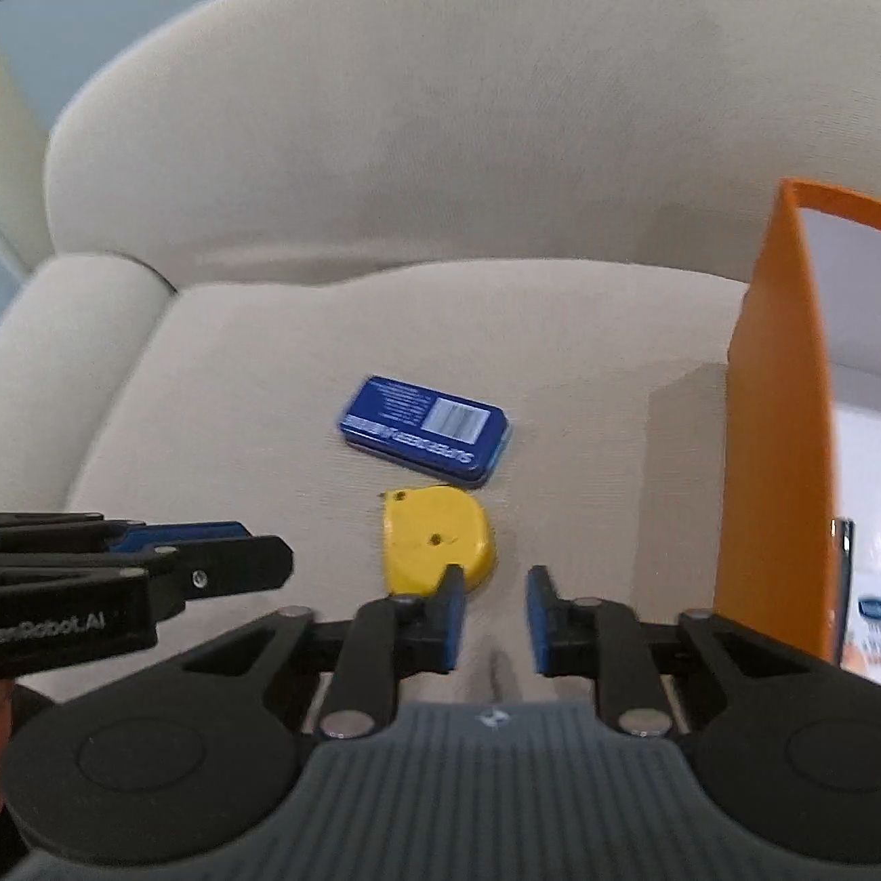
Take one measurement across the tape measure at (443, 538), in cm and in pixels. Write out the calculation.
Real size ≈ 4.6 cm
Edges: (384, 545), (491, 534)
Size in pixels = √((491 − 384)² + (545 − 534)²) = 108 px
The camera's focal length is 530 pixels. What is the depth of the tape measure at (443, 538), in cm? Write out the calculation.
Depth = focal length × real size / size in pixels = 530 × 4.6 / 108 = 22.6 cm
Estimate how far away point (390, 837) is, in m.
0.039
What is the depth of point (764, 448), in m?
0.175
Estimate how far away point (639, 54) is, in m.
0.238
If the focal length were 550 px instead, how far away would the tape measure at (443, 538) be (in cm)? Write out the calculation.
Depth = focal length × real size / size in pixels = 550 × 4.6 / 108 = 23.4 cm
